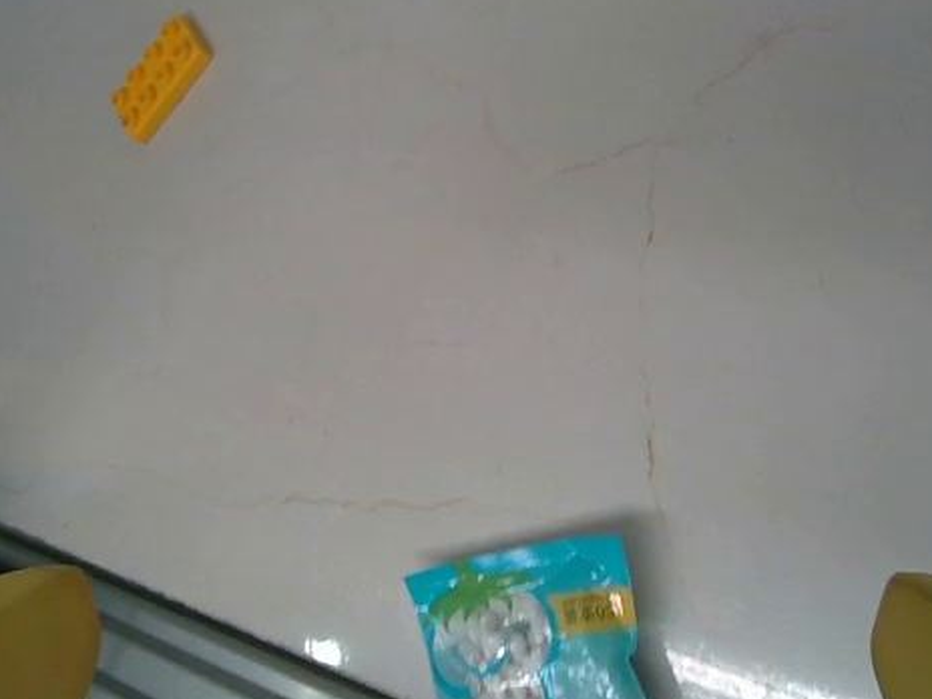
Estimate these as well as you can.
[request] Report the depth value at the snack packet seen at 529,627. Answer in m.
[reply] 0.276 meters
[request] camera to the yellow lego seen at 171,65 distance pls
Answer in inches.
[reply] 16.0 inches
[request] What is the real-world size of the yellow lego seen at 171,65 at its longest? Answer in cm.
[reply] 6.5 centimeters
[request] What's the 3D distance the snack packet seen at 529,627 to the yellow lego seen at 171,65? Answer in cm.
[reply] 32.5 centimeters
